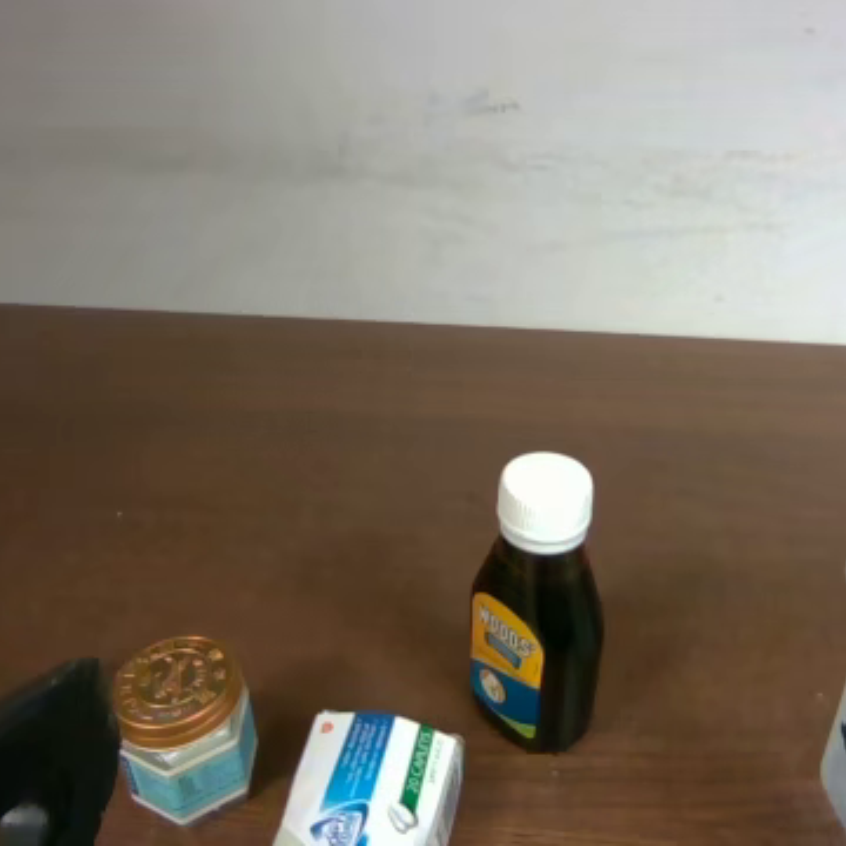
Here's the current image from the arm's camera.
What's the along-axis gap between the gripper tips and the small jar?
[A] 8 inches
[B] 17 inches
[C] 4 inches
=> C
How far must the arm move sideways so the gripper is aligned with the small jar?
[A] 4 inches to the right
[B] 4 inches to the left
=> B
